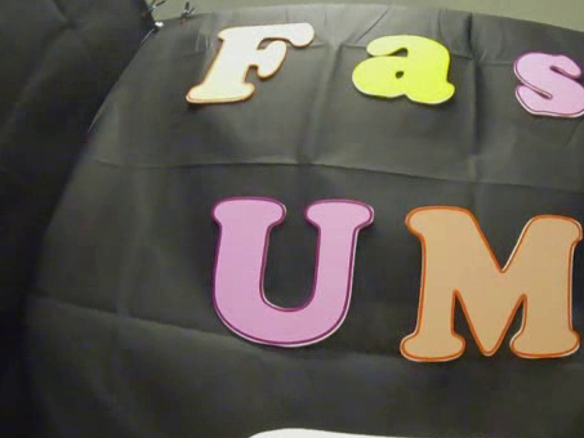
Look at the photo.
Question: Taking 1000 millimeters as the threshold, is pixel (475, 89) beyond it from the camera? (yes/no)
Answer: no

Question: How far does pixel (429, 95) lie from the point of view of this shot?
Answer: approx. 772 millimeters

Question: I want to know how far pixel (431, 18) is from the camera.
Answer: approx. 891 millimeters

Question: please estimate depth for pixel (261, 327)
Answer: approx. 678 millimeters

Question: Which object, pixel (435, 41) or pixel (578, 309), has more distance to the camera?
Answer: pixel (435, 41)

Question: How far back from the lens is pixel (399, 79)?
Answer: approx. 803 millimeters

Question: What's the length of the vector from pixel (578, 309) to pixel (435, 41)?
Answer: approx. 741 millimeters

Question: Checking: how far is pixel (399, 79) from pixel (475, 89)?
Answer: approx. 164 millimeters

